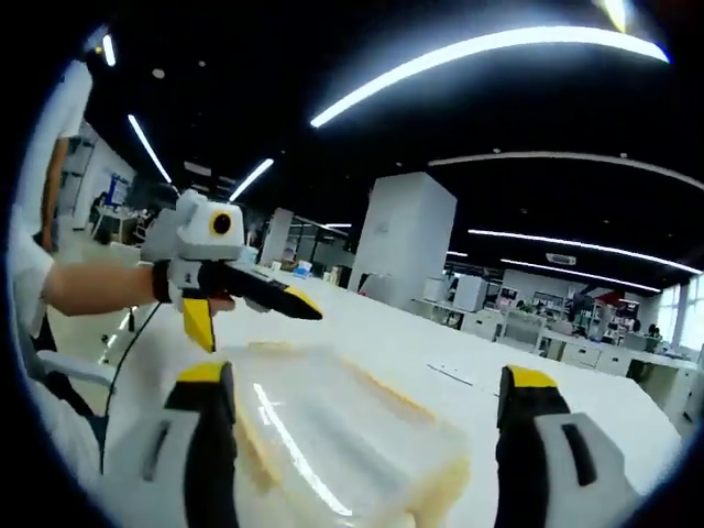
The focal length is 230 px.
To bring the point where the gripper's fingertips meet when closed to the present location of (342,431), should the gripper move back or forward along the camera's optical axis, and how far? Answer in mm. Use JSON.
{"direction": "forward", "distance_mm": 82}

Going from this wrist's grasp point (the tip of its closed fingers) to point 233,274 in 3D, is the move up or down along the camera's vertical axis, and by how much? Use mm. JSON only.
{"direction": "up", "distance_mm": 47}

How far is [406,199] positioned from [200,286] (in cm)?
359.8

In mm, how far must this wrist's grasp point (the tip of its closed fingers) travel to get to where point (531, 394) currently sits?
85

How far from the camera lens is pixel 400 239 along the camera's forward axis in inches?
135.41

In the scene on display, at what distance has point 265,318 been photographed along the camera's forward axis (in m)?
0.548

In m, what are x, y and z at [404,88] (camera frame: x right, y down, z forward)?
(0.416, -1.882, 1.877)

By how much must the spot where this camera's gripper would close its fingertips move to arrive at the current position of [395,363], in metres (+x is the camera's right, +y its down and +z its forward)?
(0.056, 0.155, 0.345)

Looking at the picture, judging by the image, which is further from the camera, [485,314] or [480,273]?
[480,273]

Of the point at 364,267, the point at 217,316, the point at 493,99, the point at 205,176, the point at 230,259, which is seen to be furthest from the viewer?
the point at 205,176

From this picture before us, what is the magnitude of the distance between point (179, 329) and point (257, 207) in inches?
222.92

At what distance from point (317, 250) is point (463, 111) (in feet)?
14.635

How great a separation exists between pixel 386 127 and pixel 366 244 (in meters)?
1.951

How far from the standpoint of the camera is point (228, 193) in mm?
5148

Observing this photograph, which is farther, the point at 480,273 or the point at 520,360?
the point at 480,273

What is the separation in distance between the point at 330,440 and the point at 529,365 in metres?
0.727

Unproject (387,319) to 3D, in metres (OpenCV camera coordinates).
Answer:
(0.099, 0.225, 0.978)

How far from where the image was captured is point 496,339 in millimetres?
2037

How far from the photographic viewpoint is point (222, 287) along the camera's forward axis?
235 millimetres

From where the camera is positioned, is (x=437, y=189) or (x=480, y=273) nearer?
(x=437, y=189)

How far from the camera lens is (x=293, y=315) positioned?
237 millimetres

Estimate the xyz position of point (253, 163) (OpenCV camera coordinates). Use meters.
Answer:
(-2.538, -2.376, 4.469)

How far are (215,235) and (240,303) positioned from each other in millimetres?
475

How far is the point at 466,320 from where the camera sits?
2344 millimetres

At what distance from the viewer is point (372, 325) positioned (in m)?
0.814

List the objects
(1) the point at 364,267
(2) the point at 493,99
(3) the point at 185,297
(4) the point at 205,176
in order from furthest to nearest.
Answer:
(4) the point at 205,176 > (1) the point at 364,267 > (2) the point at 493,99 > (3) the point at 185,297

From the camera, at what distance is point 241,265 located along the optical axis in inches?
9.62
